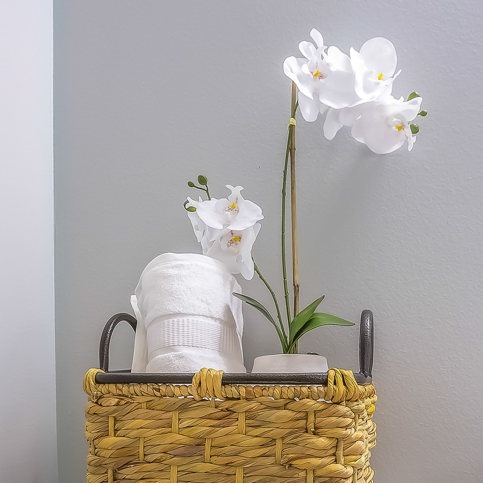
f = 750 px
Does the rolled white towel seen at <187, 317> have a width larger than 30 cm?
no
Not the length, the width: how wide is the white orchid flower seen at <321, 78>? Tell me briefly.
The width of the white orchid flower seen at <321, 78> is 11.6 cm.
What would the basket rim seen at <226, 378> measure tip to tip? Tell me briefly.
End to end, the basket rim seen at <226, 378> spans about 34.4 cm.
what length is the white ceramic planter seen at <290, 363>
Tell me briefly.
The length of the white ceramic planter seen at <290, 363> is about 9.8 cm.
What depth would a depth sensor at the camera report for the basket rim seen at <226, 378>? Tell me briefly.
The basket rim seen at <226, 378> sits 93.7 cm from the camera.
